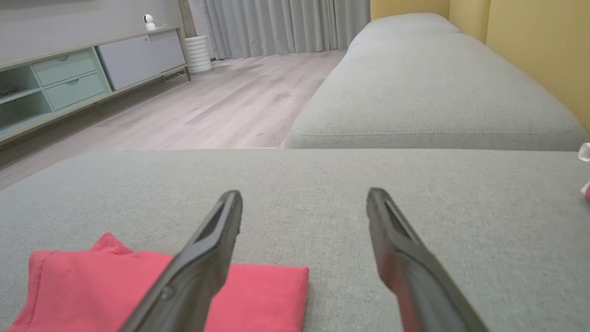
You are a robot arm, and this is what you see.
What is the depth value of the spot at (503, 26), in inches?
Along the camera's viewing axis, the spot at (503, 26) is 43.3 in out.

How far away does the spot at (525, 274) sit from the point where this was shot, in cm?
From where the picture was taken, the spot at (525, 274) is about 21.0 cm away.

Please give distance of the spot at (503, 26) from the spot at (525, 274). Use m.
The straight-line distance between the spot at (503, 26) and the spot at (525, 274) is 1.212 m.

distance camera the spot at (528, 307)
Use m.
The spot at (528, 307) lies at roughly 0.189 m from the camera.

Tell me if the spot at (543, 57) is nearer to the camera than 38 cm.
no

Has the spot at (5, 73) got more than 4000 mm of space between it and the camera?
no

